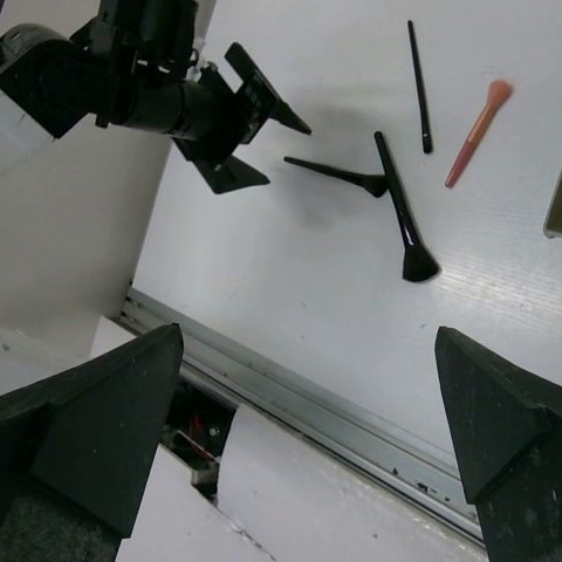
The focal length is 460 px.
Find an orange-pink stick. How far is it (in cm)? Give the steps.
Position in the image: (499, 90)
Opposite edges: (450, 170), (505, 81)
Size in pixels = √((505 − 450)² + (170 − 81)²) = 105 px
Actual size ≈ 10.2 cm
Distance = focal length × actual size ÷ size in pixels = 460 × 10.2 ÷ 105 = 44.7 cm
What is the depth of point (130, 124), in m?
0.395
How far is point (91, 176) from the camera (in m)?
0.777
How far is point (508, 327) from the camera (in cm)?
43.0
